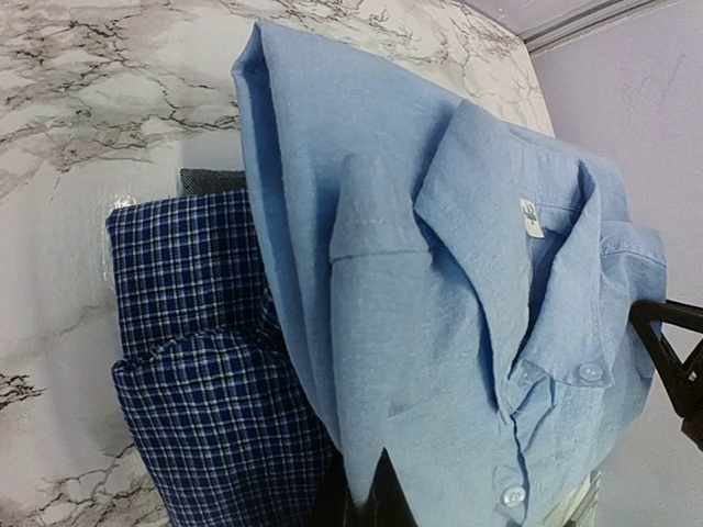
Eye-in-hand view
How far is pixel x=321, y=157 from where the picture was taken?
8.6 cm
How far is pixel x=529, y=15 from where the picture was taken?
40.9 cm
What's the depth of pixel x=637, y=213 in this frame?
41.1 cm
